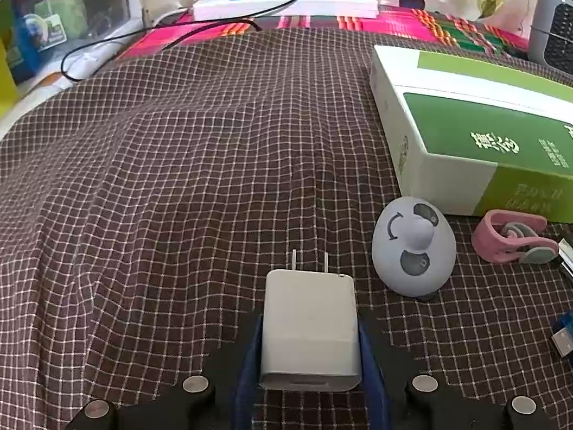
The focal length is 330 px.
For a viewer looking at a mirror reflection of this photo, which item sits on the right-hand side, the grey-blue egg-shaped gadget or the white charger plug?
Answer:
The white charger plug.
If this image were shown on a transparent display and viewed from its back, is the grey-blue egg-shaped gadget to the left or right of the white charger plug?
Answer:
Left.
A rope from the camera is just long enough to reach the white charger plug. Would it reach the power strip too?
Answer:
No.
Would the power strip need a longer hook than the white charger plug to pull it in to the camera?
Answer:
Yes.
